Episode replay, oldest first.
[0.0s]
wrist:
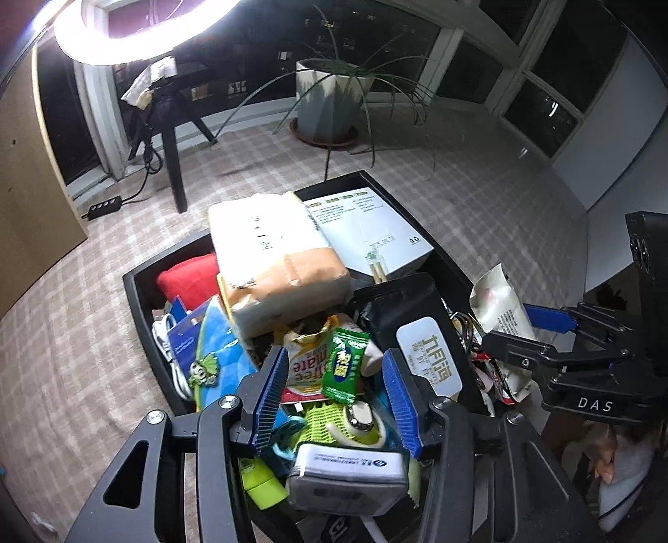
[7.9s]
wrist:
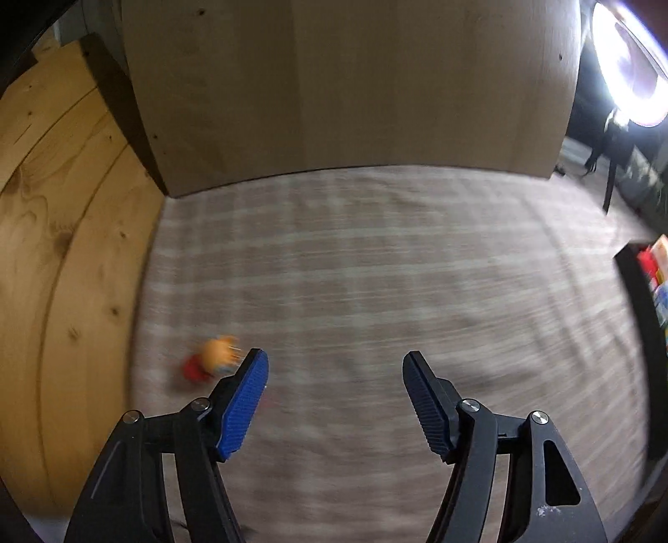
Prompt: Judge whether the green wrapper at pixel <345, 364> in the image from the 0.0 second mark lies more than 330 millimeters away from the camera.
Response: no

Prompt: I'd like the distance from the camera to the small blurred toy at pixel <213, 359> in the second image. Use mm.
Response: 166 millimeters

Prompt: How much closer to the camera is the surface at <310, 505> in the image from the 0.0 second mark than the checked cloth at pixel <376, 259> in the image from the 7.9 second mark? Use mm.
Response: 92 millimeters

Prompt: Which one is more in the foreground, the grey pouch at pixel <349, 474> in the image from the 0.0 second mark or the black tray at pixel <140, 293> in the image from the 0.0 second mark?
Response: the grey pouch

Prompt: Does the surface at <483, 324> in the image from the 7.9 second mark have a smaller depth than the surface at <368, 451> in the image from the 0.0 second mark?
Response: no

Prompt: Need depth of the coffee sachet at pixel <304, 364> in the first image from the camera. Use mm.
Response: 166 millimeters

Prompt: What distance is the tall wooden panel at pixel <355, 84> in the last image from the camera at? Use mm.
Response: 204 millimeters

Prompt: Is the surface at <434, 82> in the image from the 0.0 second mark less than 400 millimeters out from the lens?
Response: no

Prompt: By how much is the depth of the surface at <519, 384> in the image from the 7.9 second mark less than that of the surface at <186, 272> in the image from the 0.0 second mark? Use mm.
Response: 48 millimeters

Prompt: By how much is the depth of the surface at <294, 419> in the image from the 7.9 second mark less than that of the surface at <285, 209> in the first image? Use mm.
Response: 41 millimeters

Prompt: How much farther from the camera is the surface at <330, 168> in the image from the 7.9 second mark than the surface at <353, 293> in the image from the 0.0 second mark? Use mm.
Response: 78 millimeters

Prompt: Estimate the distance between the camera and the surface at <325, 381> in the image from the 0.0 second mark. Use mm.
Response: 166 millimeters

